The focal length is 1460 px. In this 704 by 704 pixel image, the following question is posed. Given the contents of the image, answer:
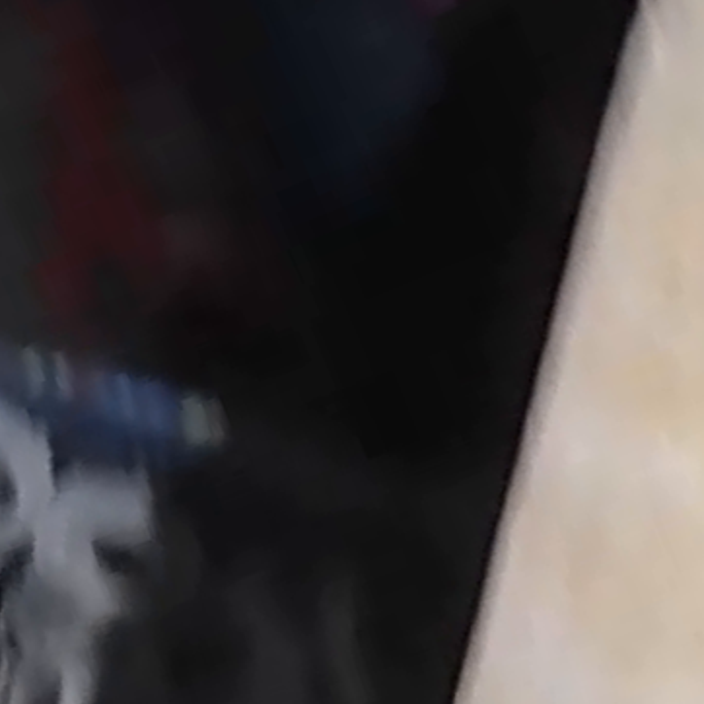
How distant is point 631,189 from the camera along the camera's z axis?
1.848ft

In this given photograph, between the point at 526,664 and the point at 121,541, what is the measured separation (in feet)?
1.82

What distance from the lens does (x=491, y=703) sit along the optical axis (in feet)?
1.44

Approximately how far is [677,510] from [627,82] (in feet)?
0.63

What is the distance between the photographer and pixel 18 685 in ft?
3.12

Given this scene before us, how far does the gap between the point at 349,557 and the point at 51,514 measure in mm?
207

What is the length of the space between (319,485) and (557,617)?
1.855ft

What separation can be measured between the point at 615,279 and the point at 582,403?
5.7cm

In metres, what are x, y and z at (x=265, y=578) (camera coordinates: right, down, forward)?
(-0.060, 0.157, 1.005)

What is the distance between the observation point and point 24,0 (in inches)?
59.38

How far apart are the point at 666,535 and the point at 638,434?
39 mm

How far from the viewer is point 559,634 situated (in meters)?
0.46

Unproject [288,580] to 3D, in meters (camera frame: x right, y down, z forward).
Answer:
(-0.044, 0.158, 1.004)

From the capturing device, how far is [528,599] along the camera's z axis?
461 millimetres

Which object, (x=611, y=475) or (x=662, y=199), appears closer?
(x=611, y=475)

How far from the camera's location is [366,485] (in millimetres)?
1015

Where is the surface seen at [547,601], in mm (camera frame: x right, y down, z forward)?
(61, 79, 461)

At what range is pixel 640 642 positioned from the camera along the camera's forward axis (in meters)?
0.46

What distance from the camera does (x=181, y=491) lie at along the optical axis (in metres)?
1.02
